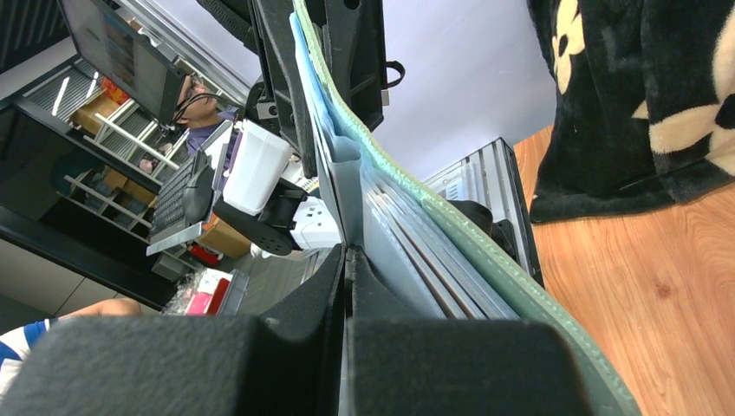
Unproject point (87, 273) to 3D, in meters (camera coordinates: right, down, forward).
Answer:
(-2.572, 0.630, 3.438)

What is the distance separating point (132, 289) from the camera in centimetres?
372.3

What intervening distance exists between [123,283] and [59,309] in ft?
1.885

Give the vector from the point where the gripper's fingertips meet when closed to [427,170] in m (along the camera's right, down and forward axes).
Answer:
(0.143, -0.096, 0.654)

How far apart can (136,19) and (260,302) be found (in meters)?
2.818

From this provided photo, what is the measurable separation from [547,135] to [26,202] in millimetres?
4750

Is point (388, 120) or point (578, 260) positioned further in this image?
point (388, 120)

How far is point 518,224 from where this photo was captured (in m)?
0.559

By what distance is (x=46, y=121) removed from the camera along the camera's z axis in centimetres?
370.0

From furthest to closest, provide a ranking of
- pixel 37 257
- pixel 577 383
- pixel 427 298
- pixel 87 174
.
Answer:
pixel 87 174, pixel 37 257, pixel 427 298, pixel 577 383

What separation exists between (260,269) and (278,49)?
3626 millimetres

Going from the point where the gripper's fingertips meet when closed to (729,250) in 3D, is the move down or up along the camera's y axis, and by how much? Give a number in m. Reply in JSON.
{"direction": "down", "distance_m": 0.024}

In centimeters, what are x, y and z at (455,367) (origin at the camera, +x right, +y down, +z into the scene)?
(0.8, 1.3, 3.1)

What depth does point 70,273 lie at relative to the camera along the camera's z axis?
3.396 m

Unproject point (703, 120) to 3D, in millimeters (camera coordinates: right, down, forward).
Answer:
(319, -80, 347)

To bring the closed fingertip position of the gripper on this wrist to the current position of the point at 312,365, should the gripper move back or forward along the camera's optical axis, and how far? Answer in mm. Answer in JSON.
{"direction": "back", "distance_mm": 98}

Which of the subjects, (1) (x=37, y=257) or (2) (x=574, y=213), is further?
(1) (x=37, y=257)

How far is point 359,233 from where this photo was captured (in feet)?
0.453

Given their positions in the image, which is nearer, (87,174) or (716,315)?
(716,315)

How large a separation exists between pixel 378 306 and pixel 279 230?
446mm

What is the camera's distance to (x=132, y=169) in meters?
4.002

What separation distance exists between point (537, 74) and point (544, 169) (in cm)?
18.5

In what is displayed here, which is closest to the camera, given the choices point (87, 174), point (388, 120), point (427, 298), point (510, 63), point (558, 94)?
point (427, 298)

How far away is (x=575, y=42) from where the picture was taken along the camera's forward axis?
16.95 inches

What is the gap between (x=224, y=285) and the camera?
3.495 meters

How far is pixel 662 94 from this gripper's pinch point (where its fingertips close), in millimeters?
375

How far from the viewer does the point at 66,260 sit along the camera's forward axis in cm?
335.1
